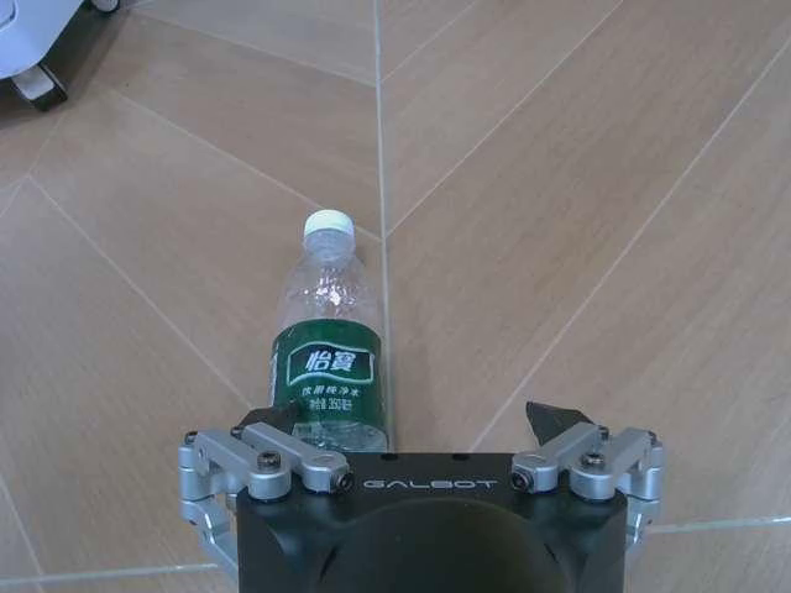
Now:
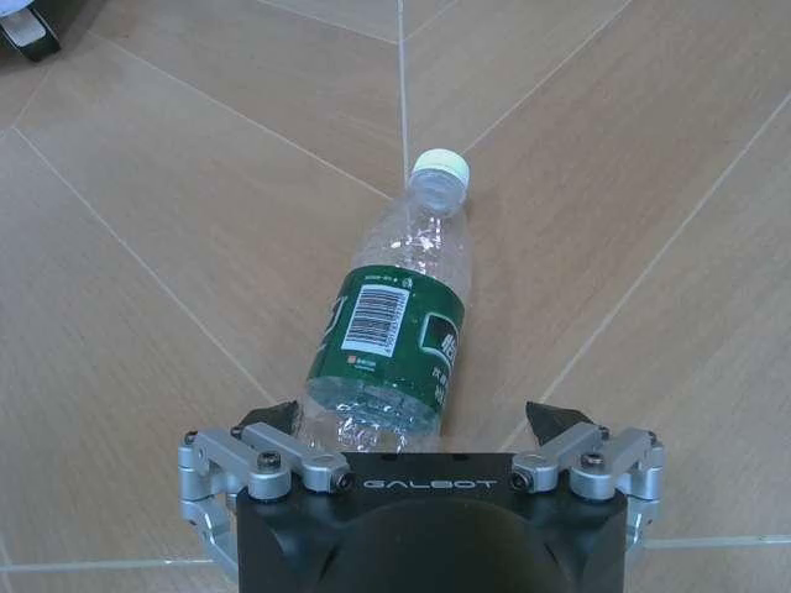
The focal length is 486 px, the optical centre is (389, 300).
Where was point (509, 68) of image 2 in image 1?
[475, 107]
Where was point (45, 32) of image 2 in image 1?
[53, 85]
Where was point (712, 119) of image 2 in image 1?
[653, 151]
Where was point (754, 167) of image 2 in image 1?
[688, 195]
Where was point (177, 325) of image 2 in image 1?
[181, 356]
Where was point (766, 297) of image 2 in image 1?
[694, 314]
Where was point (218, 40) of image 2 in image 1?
[211, 85]
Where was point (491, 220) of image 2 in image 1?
[457, 251]
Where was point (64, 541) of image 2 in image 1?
[88, 553]
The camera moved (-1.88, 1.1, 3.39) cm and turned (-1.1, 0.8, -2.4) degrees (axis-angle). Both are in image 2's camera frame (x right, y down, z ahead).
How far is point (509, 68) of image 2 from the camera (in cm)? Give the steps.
Same point in image 1: (475, 107)
Lens distortion: small
Corrected for the turn = (475, 107) rotated by (1.1, -0.8, 2.4) degrees = (477, 100)
Disparity in x = 477 - 509 = -32 px
Pixels from centre = 477 - 389 = 88 px
Depth = (focal length · move right - pixels from centre · move ahead) / disparity = (486 · (-1.88) - 88 · 3.39) / (-32) = (-913.68 - 298.32) / (-32) = -1212 / (-32) = 37.9 cm
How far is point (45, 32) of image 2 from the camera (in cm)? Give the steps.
Same point in image 1: (53, 85)
Lens distortion: small
Corrected for the turn = (53, 85) rotated by (1.1, -0.8, 2.4) degrees = (49, 57)
Disparity in y = 57 - 32 = 25 px
Pixels from centre = 57 - 300 = -243 px
Depth = (focal length · move down - pixels from centre · move ahead) / disparity = (486 · 1.1 - (-243) · 3.39) / 25 = (534.6 - (-823.77)) / 25 = 1358.37 / 25 = 54.3 cm
